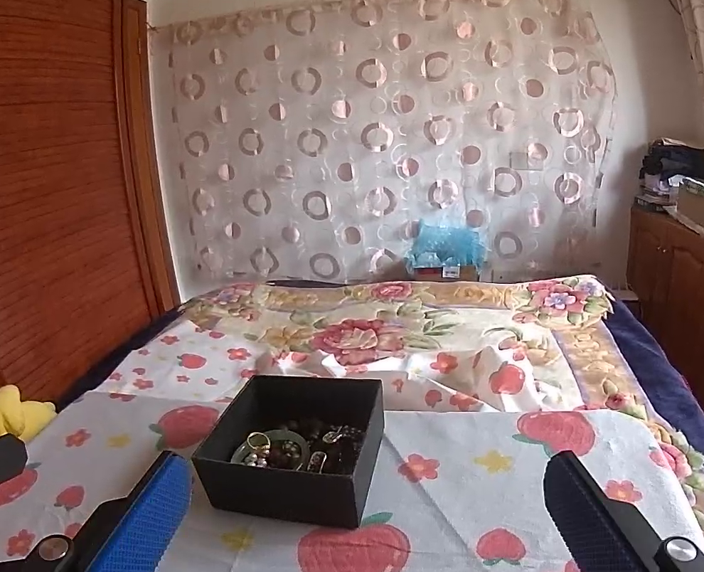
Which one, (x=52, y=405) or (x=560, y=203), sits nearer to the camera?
(x=52, y=405)

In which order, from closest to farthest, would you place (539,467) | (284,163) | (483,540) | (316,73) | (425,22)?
(483,540) < (539,467) < (425,22) < (316,73) < (284,163)

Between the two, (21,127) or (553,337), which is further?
(553,337)

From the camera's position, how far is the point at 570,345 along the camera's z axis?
1066 mm

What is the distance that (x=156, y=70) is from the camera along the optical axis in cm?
206.9

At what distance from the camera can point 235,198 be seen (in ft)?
7.378

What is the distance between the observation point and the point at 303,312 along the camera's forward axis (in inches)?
56.48

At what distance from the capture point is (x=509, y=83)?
1837 mm

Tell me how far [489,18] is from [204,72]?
57.31 inches

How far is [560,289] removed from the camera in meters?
1.337

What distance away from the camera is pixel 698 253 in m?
1.314

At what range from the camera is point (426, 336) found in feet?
3.926

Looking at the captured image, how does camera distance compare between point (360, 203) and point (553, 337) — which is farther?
point (360, 203)

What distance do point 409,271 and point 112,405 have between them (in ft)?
5.716

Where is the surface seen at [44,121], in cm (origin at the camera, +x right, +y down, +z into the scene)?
(-80.9, -46.0, 89.1)

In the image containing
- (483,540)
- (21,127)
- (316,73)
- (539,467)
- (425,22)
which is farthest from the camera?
(316,73)

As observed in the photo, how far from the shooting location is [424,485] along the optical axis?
0.325 m

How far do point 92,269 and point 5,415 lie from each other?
66.9 cm

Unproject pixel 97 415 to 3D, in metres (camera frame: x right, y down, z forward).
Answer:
(-0.316, 0.150, 0.458)

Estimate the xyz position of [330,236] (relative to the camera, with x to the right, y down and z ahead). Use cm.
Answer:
(-11.1, -25.3, 223.7)

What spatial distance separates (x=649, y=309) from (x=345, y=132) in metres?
1.695

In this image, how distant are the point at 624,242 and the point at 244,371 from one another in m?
1.948

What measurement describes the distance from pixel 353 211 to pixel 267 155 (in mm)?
534
